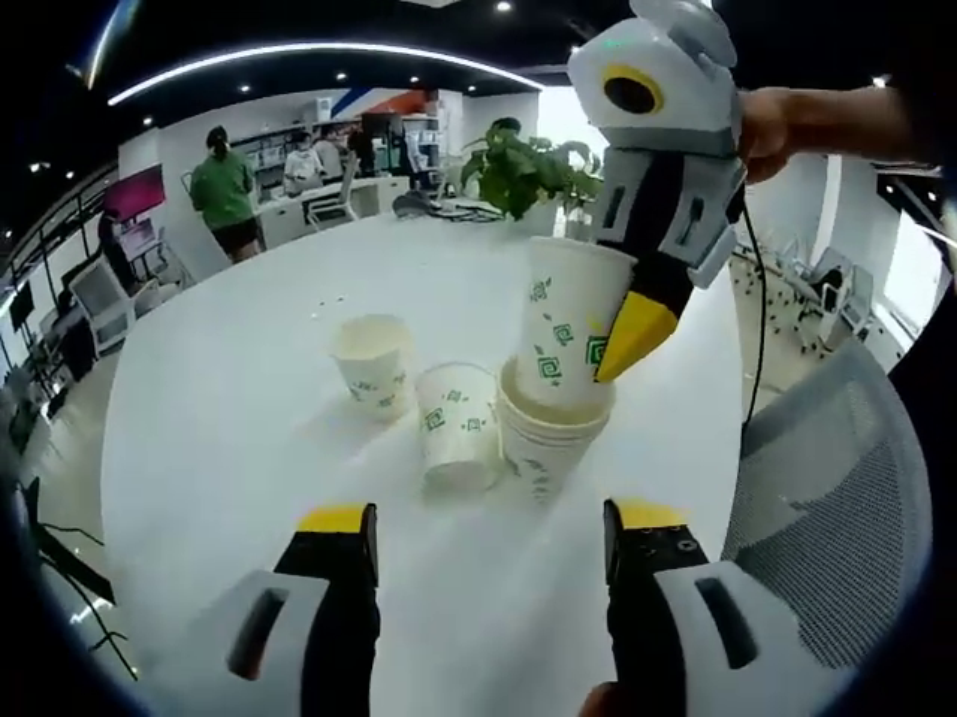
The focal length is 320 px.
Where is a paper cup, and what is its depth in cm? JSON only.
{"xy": [370, 344], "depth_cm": 24.9}
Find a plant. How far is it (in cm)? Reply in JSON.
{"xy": [519, 172], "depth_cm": 64.8}
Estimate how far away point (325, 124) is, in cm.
360.2
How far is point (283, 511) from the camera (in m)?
0.199
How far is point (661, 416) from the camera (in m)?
0.297
